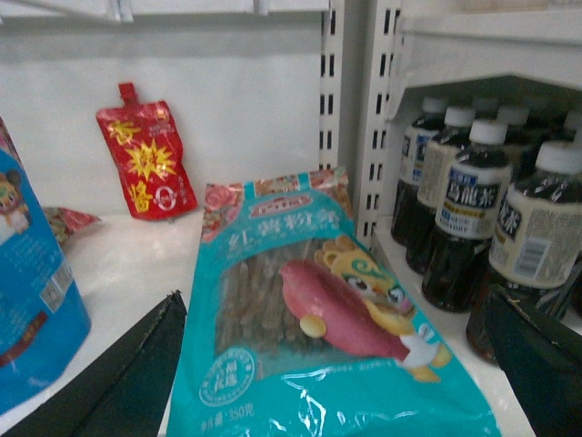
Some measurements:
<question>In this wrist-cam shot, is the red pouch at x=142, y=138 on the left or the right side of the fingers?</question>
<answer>left</answer>
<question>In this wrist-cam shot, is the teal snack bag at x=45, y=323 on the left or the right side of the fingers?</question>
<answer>left</answer>
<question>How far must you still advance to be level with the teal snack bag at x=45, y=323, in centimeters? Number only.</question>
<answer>12.9</answer>
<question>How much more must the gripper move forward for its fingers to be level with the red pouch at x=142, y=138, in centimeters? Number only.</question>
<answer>38.7</answer>
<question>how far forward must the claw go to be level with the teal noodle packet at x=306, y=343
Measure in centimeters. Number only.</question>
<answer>10.6</answer>
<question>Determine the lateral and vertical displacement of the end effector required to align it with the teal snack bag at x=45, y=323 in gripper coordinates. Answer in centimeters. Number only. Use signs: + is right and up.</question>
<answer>-20.3, -13.6</answer>
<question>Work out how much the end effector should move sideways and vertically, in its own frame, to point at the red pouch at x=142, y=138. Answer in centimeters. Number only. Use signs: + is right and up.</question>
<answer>-20.8, -7.0</answer>
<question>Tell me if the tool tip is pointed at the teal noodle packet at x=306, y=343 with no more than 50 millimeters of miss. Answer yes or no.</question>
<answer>no</answer>
